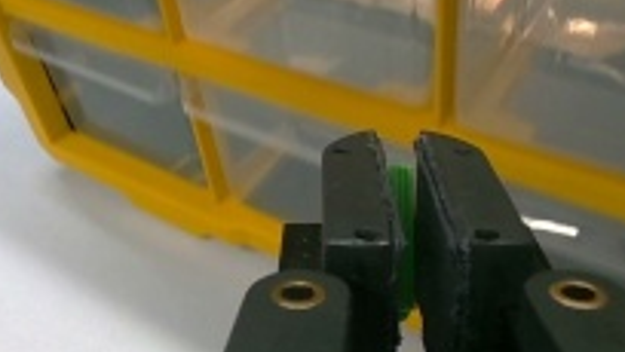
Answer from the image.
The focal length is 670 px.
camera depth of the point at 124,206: 38.3 cm
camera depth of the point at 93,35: 30.2 cm
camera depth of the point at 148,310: 32.7 cm
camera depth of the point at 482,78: 20.0 cm
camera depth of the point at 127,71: 30.2 cm
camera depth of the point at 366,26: 21.6 cm
